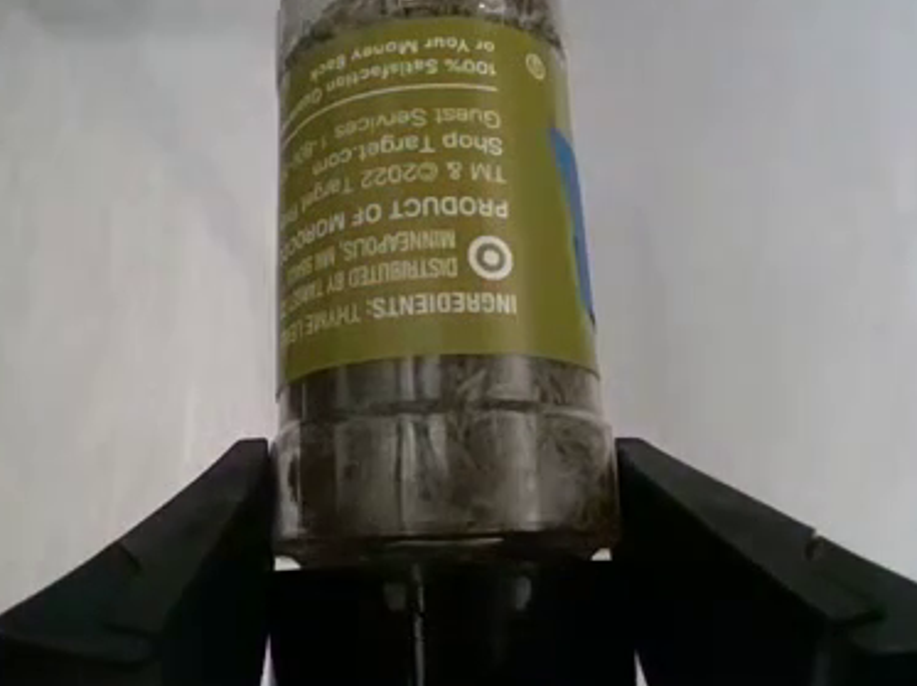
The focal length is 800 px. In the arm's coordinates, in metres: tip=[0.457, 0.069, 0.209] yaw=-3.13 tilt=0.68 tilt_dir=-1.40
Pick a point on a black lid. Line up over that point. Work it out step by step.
Black lid: pixel (448, 662)
Going straight down, the gripper lands at: (452, 473)
Error right in the picture ≈ 0.001 m
Error up in the picture ≈ -0.022 m
Picture right, in the arm's axes = (cos(yaw), sin(yaw)) = (cos(-3.13), sin(-3.13)) = (-1.000, -0.012)
Picture up, in the arm's axes = (-sin(yaw), cos(yaw)) = (0.012, -1.000)
Move = error right × picture right + error up × picture up = 0.001 × (-1.000, -0.012) + (-0.022) × (0.012, -1.000) = (-0.001, 0.022) m
Target = tip + move = (0.457, 0.069) + (-0.001, 0.022) = (0.456, 0.091) m
Distance to move = √((-0.001)² + 0.022²) = 0.022 m
Lined up before moving (within 0.02 m)? 0.022 ≥ 0.02, so no
